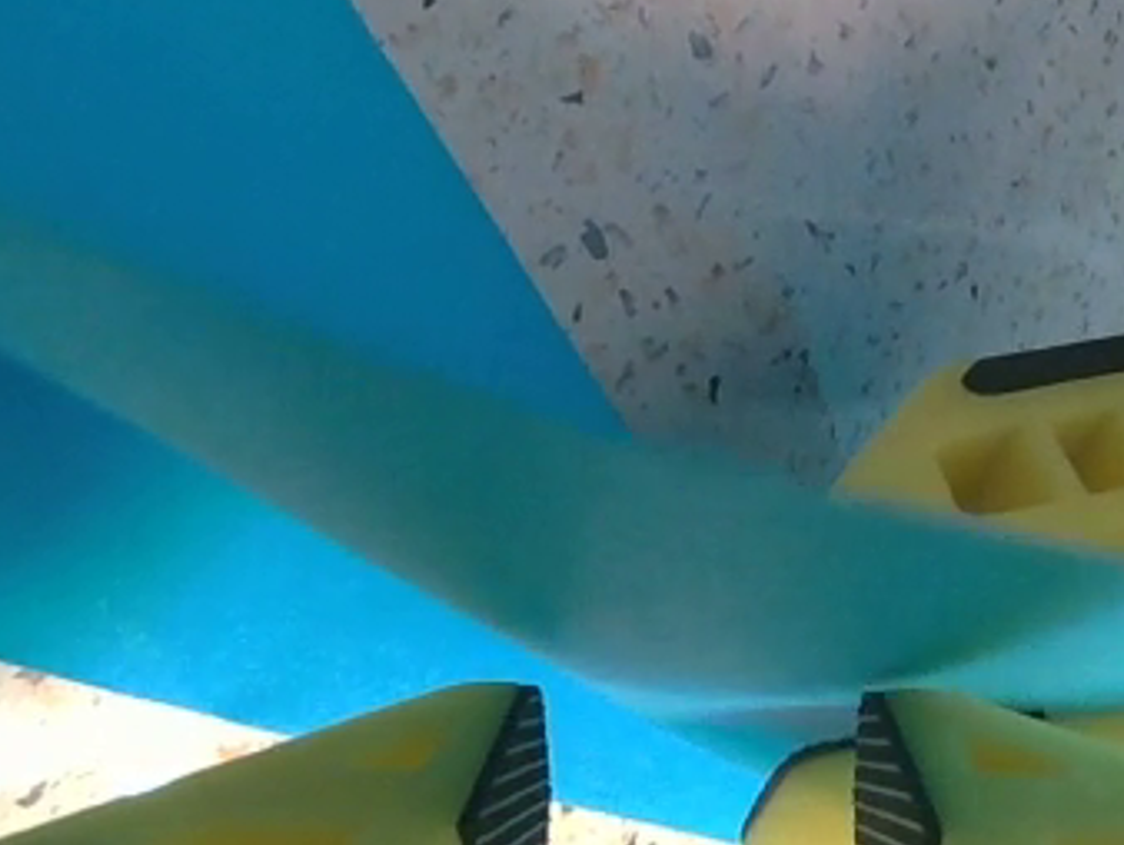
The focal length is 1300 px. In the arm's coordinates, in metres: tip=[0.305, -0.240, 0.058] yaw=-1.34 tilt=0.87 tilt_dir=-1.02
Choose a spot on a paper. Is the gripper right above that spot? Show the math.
Paper: pixel (24, 141)
Going straight down, the gripper lands at: (367, 570)
Gap right in the picture ≈ -0.025 m
Gap up in the picture ≈ 0.042 m
Picture right, in the arm's axes = (cos(yaw), sin(yaw)) = (cos(-1.34), sin(-1.34)) = (0.229, -0.973)
Picture up, in the arm's axes = (-sin(yaw), cos(yaw)) = (0.973, 0.229)
Move = gap right · picture right + gap up · picture up = -0.025 · (0.229, -0.973) + 0.042 · (0.973, 0.229) = (0.035, 0.034) m
New position = tip + move = (0.305, -0.240) + (0.035, 0.034) = (0.340, -0.206) m
Length of the move = √(0.035² + 0.034²) = 0.049 m
Lined up (within 0.02 m)? 0.049 ≥ 0.02, so no
